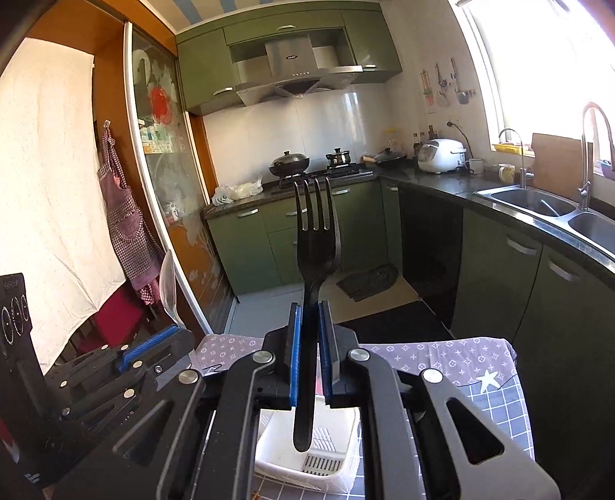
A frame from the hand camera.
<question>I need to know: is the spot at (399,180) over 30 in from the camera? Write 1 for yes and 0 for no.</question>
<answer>1</answer>
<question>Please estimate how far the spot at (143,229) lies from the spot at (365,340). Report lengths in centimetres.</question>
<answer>About 135.0 cm.</answer>
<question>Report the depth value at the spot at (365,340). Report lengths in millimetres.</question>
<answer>About 1267 mm.</answer>
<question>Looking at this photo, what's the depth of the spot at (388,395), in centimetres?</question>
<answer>About 5.8 cm.</answer>
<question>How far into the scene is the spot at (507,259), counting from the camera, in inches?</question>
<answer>About 22.2 in.</answer>
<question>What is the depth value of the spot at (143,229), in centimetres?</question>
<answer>About 100.3 cm.</answer>
